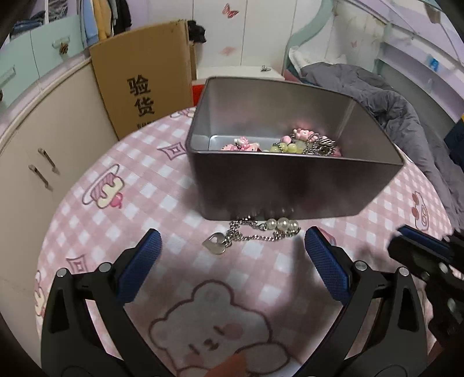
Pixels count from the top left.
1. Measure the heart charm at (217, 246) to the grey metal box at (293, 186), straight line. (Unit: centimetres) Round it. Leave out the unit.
6
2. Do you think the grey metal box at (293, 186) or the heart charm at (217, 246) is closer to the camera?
grey metal box
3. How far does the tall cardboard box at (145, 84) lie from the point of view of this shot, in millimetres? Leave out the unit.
657
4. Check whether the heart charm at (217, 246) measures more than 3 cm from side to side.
nope
